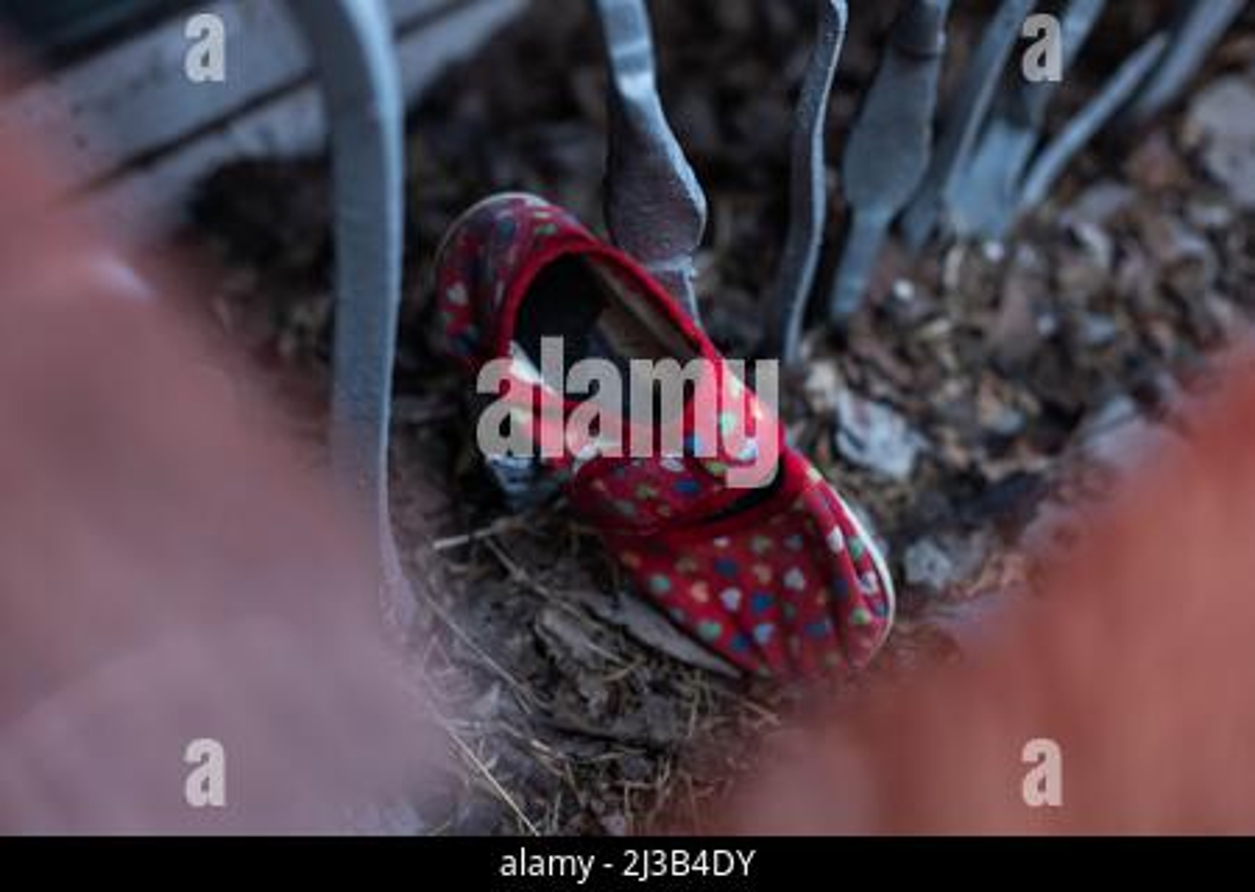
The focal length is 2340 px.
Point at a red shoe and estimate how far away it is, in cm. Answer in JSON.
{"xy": [693, 458], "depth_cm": 58.5}
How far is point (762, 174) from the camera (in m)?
0.75
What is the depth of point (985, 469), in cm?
70.2
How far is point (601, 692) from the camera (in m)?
0.62
